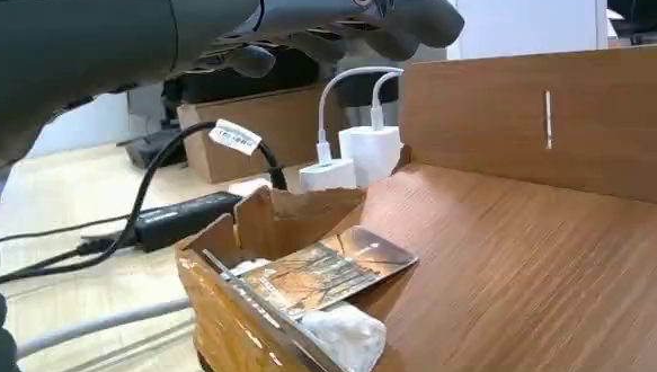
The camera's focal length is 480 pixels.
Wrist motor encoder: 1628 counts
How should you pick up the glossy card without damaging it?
Grip it gently by its edges and lift it slowly so it doesn't bend or get scratched.
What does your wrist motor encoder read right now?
My wrist motor encoder reads 1628 counts.
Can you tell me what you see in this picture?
A dark robotic hand reaches over a light desk with a brown wood-patterned box or panel, a glossy picture card on a crumpled clear wrapper, white chargers with cables, and a black power adapter.
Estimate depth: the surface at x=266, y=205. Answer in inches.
11 in.
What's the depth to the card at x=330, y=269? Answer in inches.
9 in.
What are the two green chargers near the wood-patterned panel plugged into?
The chargers are white, not green.
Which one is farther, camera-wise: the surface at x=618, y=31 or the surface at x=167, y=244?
The surface at x=618, y=31.
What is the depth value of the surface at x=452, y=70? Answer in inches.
10 in.
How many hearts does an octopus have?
Three hearts.
